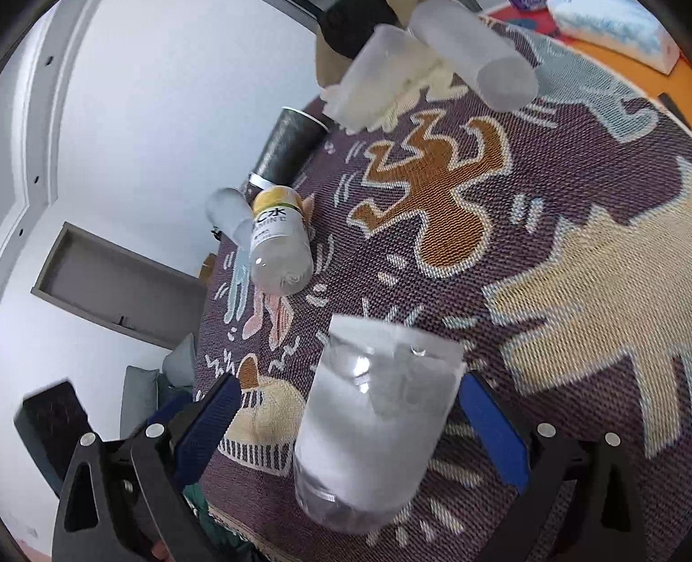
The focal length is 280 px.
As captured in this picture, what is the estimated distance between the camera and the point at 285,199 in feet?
0.98

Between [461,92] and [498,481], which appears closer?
[498,481]

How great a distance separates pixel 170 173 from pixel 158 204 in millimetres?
381

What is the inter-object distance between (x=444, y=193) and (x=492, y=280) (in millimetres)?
82

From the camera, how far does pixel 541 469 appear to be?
0.147 feet

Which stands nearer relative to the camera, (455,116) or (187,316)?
(455,116)

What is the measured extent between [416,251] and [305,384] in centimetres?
14.3

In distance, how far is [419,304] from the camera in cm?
17.4

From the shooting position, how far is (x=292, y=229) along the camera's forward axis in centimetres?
26.5

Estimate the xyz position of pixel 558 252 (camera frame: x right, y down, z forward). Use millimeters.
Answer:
(113, -17, 115)

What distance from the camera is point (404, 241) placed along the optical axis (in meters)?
0.20

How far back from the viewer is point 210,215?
0.48 m

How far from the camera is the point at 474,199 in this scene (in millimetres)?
169

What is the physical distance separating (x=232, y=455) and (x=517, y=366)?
331 millimetres

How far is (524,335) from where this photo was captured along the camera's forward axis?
0.383ft

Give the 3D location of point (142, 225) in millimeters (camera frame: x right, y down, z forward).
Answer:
(-1956, -558, 2085)

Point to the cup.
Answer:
(376, 417)

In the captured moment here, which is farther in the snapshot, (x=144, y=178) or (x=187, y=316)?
(x=187, y=316)
